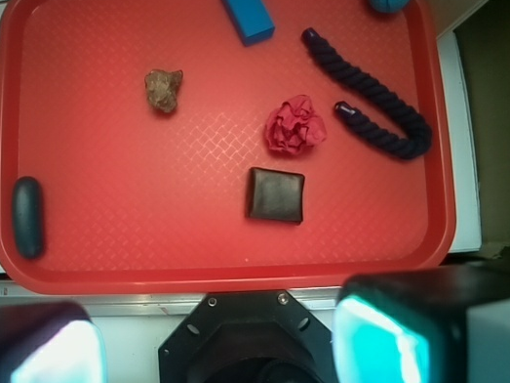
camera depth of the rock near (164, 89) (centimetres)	26
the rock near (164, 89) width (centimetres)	3
